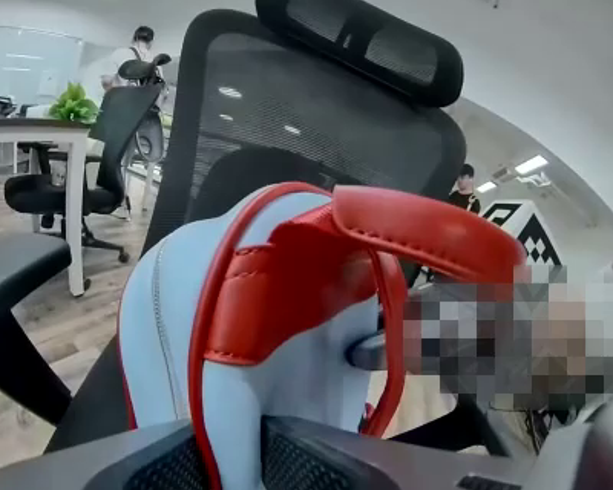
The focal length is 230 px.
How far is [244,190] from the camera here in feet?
1.137

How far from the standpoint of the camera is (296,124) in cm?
36.7

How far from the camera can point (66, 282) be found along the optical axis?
779 millimetres

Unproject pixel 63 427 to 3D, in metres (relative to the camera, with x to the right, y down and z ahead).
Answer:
(-0.266, 0.196, 0.111)

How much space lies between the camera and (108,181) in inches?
37.77

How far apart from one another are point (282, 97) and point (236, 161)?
0.130 meters

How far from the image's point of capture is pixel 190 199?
1.031 feet

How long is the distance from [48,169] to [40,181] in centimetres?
9.4

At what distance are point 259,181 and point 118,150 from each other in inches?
42.68

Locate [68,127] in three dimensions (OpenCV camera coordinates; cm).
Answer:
(-74.5, -46.7, 51.4)

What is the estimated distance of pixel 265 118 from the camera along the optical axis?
350mm

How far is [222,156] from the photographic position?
13.04 inches

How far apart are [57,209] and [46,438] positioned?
3.048 ft

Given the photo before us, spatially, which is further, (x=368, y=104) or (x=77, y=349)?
(x=77, y=349)

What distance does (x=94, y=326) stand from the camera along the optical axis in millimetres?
673

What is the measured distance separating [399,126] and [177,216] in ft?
1.341

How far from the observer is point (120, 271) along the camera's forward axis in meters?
1.080

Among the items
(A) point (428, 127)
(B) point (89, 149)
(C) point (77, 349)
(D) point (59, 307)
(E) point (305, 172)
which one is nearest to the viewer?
(E) point (305, 172)

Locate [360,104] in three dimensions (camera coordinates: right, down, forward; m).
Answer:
(0.100, -0.241, 0.398)

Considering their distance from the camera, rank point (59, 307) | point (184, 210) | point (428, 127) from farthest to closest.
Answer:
point (59, 307), point (428, 127), point (184, 210)

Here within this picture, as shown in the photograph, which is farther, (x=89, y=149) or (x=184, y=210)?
(x=89, y=149)

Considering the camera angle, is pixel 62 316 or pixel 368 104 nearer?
pixel 368 104

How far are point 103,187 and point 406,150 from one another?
1358mm
